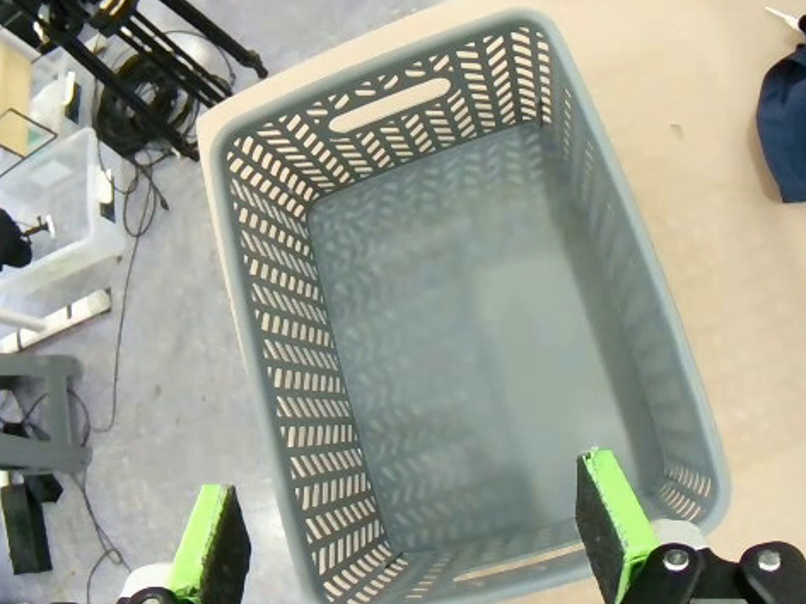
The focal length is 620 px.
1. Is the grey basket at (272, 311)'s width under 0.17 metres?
No.
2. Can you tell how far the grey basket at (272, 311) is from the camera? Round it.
15 inches.
